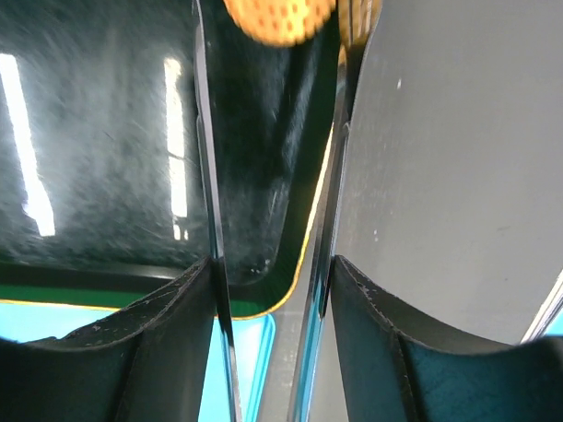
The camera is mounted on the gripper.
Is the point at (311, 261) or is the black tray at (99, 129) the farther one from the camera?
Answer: The point at (311, 261).
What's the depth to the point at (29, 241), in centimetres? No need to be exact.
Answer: 19cm.
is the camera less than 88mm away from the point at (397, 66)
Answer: No.
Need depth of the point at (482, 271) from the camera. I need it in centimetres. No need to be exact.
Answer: 24cm.
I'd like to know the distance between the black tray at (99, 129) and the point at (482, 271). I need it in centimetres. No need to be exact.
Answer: 24cm.
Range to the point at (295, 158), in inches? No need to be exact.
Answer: 7in.
